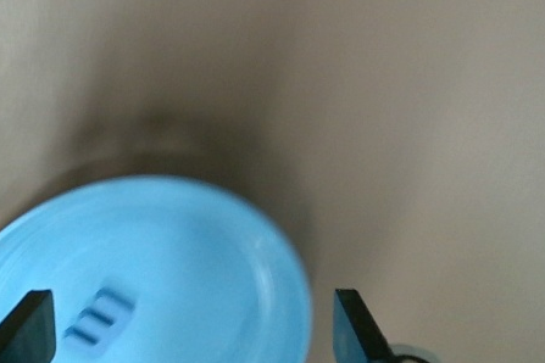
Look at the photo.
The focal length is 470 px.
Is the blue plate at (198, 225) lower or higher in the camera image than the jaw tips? higher
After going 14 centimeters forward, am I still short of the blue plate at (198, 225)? no
